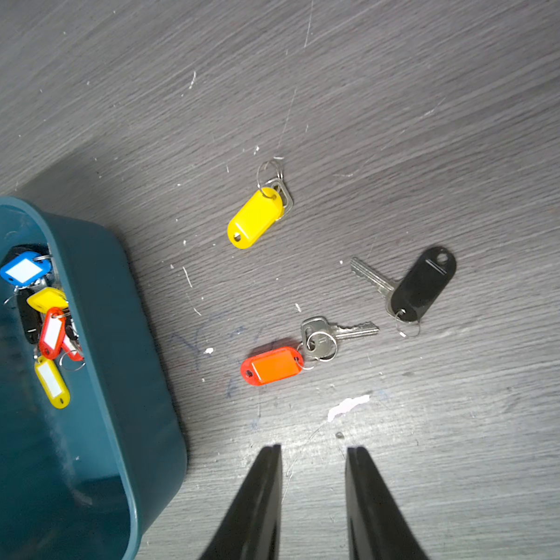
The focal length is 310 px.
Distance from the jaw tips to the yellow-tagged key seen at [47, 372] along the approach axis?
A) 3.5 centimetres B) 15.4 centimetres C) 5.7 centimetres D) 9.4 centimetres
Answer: B)
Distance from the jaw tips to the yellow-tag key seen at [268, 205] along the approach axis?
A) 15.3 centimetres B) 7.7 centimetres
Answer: A)
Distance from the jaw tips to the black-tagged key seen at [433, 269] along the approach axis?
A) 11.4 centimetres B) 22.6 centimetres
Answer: A)
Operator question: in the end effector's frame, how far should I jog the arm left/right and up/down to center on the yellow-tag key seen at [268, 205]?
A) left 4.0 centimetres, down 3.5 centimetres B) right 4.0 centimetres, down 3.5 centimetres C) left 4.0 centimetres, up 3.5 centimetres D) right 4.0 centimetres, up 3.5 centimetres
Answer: C)
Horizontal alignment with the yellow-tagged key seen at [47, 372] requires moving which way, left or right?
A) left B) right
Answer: A)
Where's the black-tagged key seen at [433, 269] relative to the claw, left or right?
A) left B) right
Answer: B)
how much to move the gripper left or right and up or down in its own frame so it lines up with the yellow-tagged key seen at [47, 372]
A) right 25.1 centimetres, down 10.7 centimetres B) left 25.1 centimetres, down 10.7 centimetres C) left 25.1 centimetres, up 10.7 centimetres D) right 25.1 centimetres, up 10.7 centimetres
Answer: B)
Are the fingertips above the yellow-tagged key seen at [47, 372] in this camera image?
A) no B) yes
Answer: A)
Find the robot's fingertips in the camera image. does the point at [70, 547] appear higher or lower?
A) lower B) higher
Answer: A)
